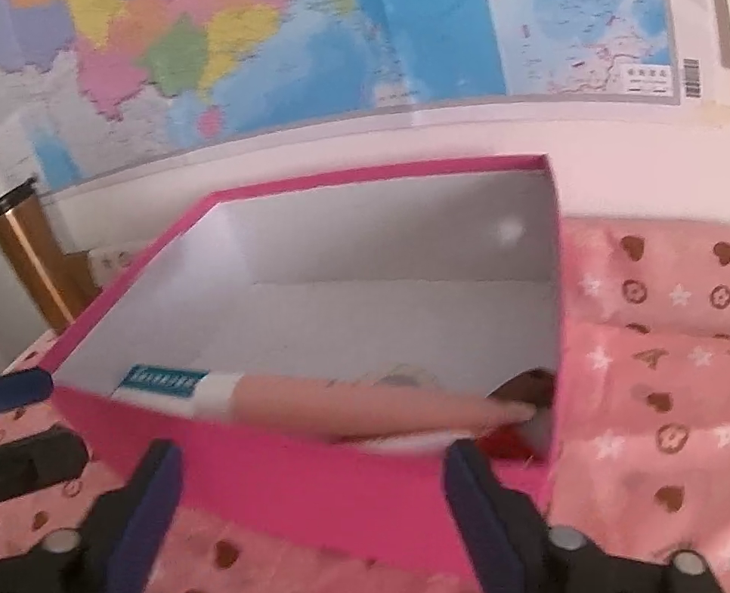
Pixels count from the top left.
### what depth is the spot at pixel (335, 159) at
About 39.2 cm

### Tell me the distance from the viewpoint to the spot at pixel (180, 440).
About 18.9 cm

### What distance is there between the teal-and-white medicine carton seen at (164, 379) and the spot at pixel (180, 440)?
About 11.9 cm

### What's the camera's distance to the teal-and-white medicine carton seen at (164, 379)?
About 29.4 cm

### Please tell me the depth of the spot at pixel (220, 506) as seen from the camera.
About 23.2 cm

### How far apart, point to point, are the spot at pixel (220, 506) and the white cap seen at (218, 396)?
About 6.9 cm

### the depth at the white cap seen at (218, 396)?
About 22.2 cm

